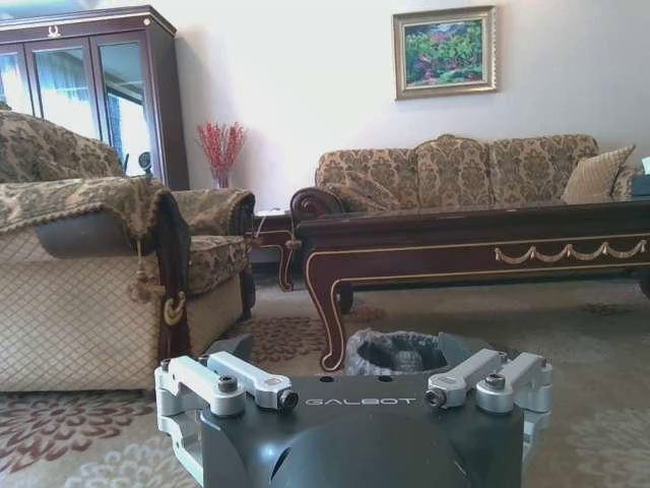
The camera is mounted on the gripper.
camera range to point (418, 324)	1740 millimeters.
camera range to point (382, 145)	3198 millimeters.
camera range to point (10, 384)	1179 millimeters.
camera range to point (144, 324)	1130 millimeters.
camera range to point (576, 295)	2035 millimeters.
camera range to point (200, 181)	3315 millimeters.
